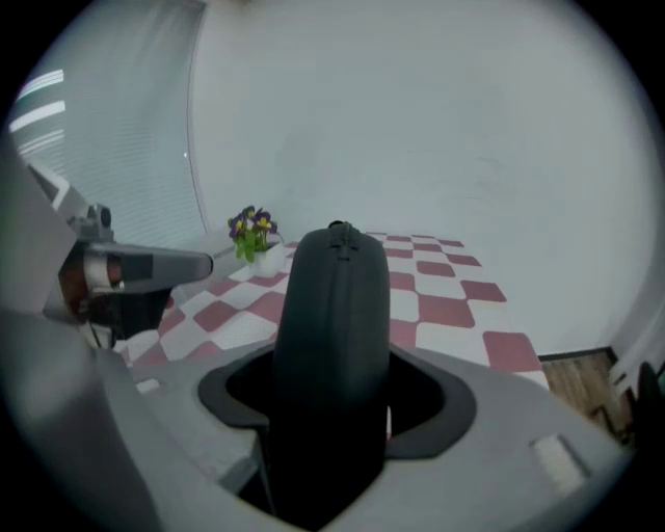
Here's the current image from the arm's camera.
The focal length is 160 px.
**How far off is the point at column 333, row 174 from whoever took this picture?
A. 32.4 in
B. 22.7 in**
B

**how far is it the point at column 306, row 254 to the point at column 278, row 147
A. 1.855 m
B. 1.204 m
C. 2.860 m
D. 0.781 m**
D

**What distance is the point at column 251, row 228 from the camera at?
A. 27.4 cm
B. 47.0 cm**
A

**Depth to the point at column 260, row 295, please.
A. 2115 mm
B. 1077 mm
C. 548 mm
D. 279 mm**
D

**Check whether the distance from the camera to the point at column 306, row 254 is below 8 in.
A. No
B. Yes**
B

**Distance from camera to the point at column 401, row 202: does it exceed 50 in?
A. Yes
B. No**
B

